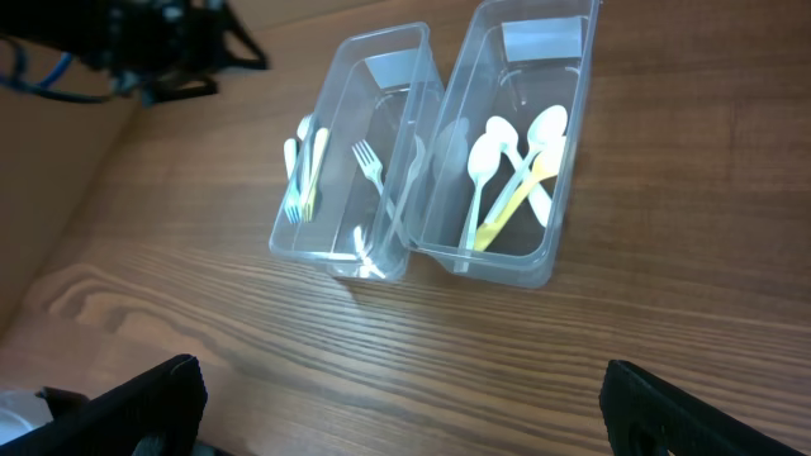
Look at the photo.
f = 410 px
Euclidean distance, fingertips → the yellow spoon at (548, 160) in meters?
approximately 0.396 meters
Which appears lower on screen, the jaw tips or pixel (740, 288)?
the jaw tips
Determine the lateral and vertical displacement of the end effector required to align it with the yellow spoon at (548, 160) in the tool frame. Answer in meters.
right 0.155 meters; down 0.047 meters
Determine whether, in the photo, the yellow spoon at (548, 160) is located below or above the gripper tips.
above
